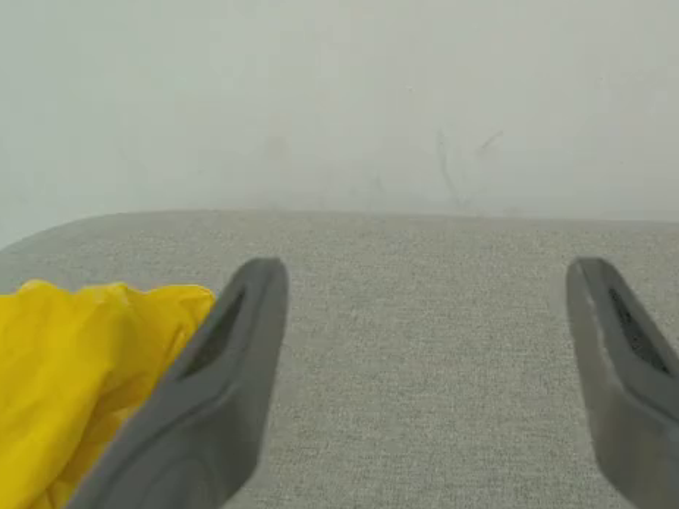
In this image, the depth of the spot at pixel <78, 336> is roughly 27.3 cm.
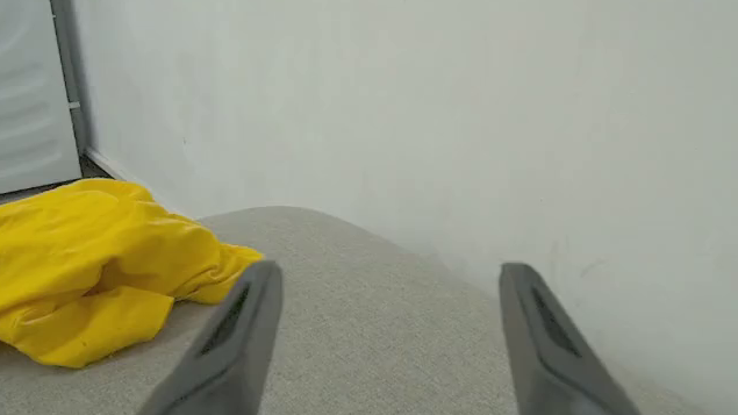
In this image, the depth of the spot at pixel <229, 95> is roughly 91.0 cm.
